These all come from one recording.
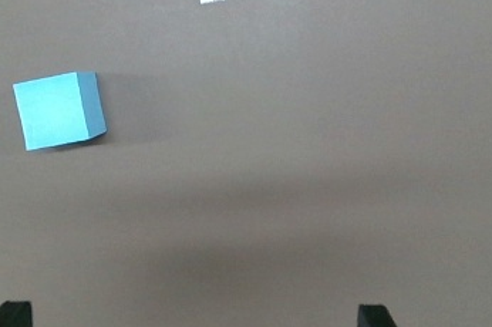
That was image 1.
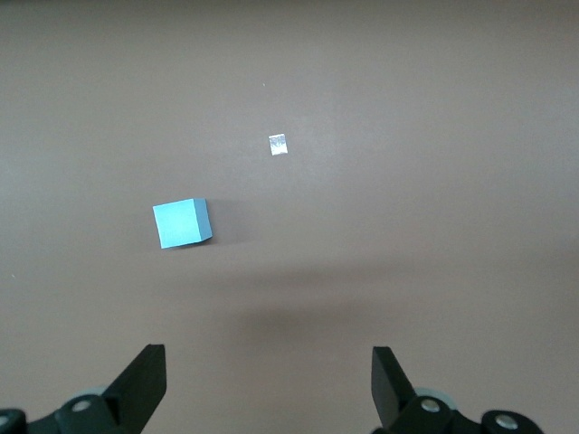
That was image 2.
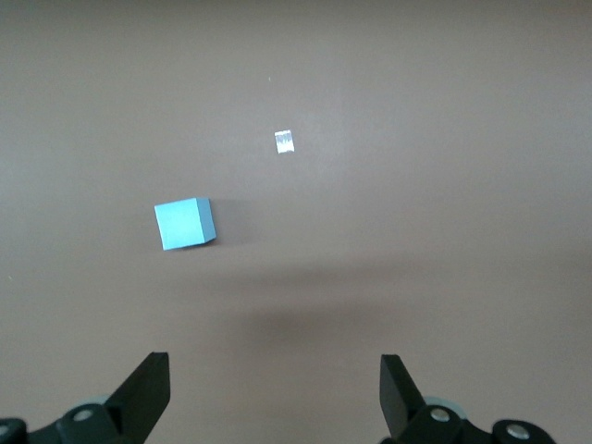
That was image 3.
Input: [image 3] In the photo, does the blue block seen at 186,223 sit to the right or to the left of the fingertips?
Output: left
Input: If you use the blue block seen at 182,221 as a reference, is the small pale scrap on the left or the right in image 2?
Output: right
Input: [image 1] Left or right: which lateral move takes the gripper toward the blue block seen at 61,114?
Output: left
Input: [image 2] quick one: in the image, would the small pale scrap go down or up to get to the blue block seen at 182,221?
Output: down
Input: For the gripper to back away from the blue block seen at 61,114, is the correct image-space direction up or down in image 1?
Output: down
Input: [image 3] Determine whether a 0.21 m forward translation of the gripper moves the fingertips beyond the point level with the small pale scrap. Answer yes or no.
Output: No
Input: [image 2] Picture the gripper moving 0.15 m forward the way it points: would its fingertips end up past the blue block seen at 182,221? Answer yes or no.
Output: No
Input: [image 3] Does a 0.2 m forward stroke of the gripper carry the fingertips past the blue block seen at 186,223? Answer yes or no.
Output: No
